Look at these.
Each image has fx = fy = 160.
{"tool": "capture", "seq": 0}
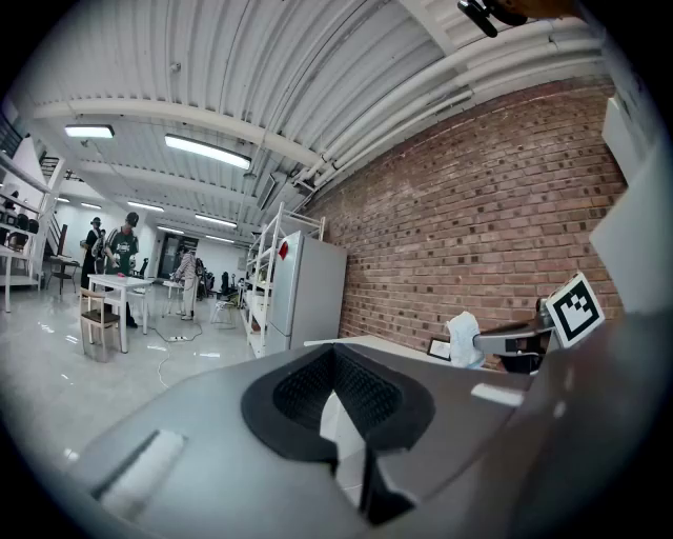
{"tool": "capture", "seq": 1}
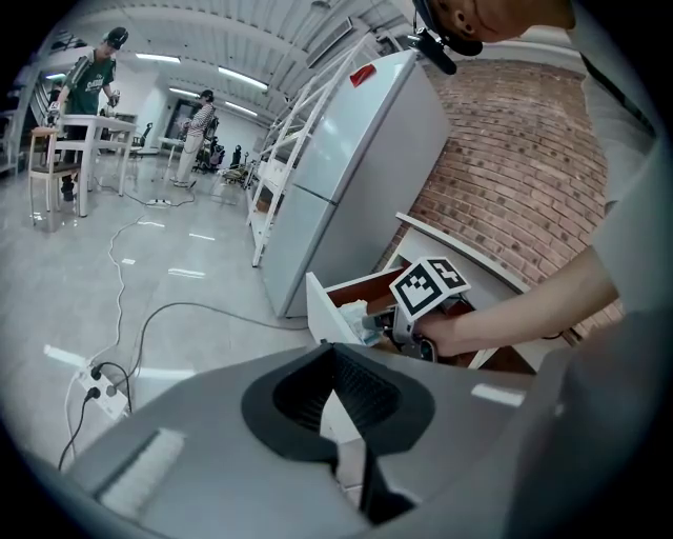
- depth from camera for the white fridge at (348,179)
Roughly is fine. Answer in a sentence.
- The depth at the white fridge at (348,179) is 561 mm.
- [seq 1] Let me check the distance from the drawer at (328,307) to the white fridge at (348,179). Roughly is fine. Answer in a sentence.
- Taking depth into account, the drawer at (328,307) and the white fridge at (348,179) are 520 mm apart.
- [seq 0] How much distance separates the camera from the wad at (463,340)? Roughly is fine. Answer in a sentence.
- The wad at (463,340) has a depth from the camera of 196 mm.
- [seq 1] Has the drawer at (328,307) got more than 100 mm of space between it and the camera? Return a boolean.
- true
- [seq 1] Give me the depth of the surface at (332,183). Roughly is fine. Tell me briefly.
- The depth at the surface at (332,183) is 563 mm.
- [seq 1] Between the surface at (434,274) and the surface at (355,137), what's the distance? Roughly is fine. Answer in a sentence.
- Taking depth into account, the surface at (434,274) and the surface at (355,137) are 598 mm apart.
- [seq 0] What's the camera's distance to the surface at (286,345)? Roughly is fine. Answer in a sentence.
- The estimated depth of the surface at (286,345) from the camera is 1123 mm.
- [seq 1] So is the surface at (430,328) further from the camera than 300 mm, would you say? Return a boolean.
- false
